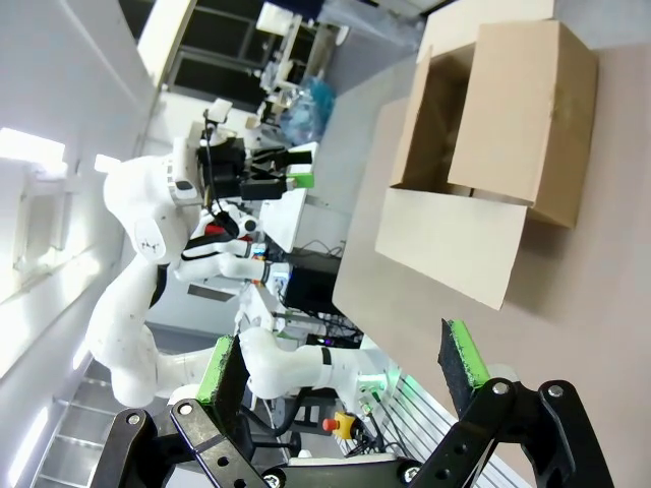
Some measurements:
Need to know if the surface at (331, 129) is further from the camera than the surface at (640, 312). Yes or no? Yes.
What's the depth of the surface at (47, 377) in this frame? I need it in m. 2.67m.
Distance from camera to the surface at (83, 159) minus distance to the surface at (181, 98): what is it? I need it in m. -2.30m.
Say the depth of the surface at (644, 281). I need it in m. 0.29m.
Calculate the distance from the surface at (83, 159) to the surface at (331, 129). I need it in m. 2.71m.
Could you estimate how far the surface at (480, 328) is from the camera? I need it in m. 0.53m.
